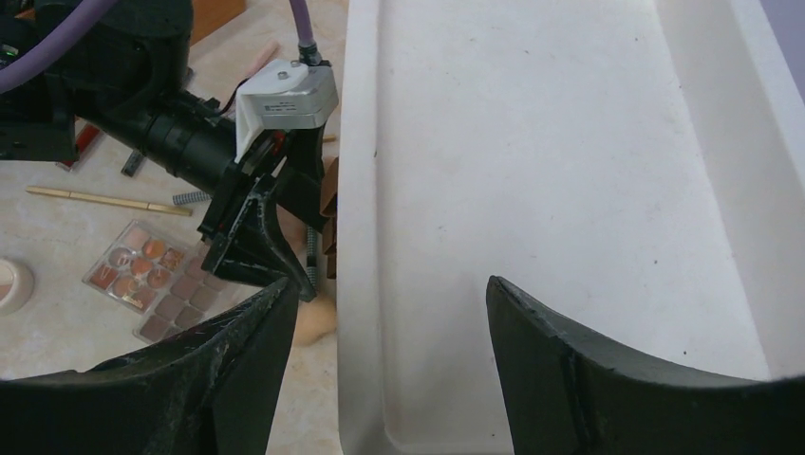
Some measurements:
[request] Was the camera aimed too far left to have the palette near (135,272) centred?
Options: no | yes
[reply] no
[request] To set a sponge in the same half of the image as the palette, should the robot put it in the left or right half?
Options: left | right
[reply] left
